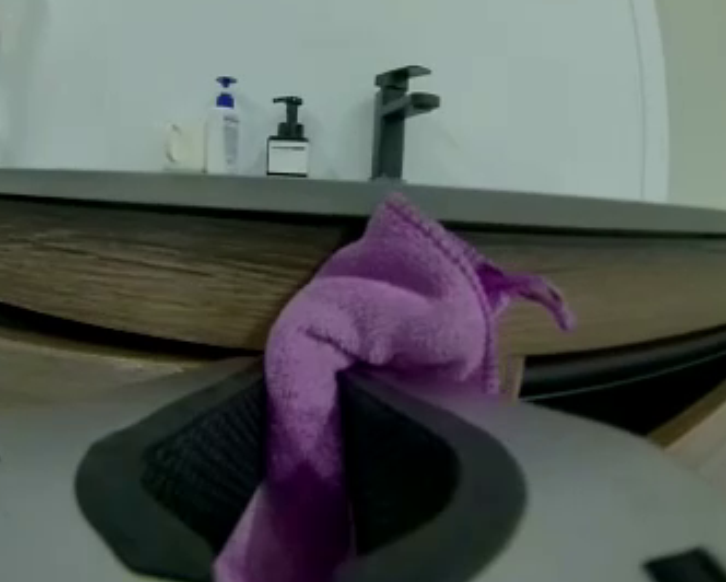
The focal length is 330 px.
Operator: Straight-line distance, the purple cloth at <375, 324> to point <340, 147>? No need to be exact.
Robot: 52 cm
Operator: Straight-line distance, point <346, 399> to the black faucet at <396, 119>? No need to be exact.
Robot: 49 cm
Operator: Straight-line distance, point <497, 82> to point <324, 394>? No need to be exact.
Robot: 67 cm
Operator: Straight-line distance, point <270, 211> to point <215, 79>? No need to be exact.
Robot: 56 cm
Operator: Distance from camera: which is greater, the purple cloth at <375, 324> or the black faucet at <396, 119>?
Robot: the black faucet
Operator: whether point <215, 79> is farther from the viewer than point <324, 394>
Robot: yes
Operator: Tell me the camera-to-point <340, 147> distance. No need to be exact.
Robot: 55 cm
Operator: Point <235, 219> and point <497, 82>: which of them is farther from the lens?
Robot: point <497, 82>
